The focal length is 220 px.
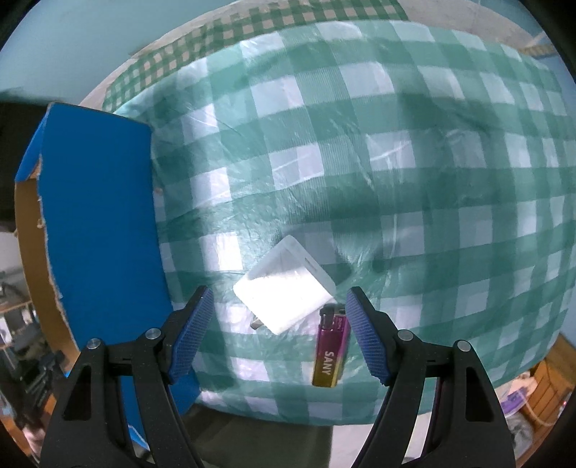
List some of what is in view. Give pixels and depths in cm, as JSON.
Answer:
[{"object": "white charger", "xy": [284, 288], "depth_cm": 13.5}]

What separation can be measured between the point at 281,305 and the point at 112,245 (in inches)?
5.30

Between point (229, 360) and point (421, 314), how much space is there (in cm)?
17.9

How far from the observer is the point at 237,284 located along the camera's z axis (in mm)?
144

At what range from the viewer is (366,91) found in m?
0.127

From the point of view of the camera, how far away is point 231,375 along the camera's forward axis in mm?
194

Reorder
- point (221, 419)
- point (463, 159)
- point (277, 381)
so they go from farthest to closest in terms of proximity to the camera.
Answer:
point (221, 419), point (277, 381), point (463, 159)

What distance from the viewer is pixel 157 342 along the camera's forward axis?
6.7 cm

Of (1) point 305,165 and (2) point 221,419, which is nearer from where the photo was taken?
(1) point 305,165

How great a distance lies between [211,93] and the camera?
0.511 feet

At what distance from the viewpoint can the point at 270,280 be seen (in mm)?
136

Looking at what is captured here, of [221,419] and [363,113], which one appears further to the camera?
[221,419]

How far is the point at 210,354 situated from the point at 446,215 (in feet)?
0.802

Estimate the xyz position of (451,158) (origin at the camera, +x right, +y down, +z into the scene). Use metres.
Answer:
(0.125, -0.053, 0.118)

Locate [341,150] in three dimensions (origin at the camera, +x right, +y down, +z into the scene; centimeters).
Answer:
(4.2, -5.6, 14.0)

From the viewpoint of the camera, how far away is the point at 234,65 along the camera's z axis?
14.6 centimetres

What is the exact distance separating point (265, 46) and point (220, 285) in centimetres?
20.7

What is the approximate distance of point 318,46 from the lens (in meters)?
0.128
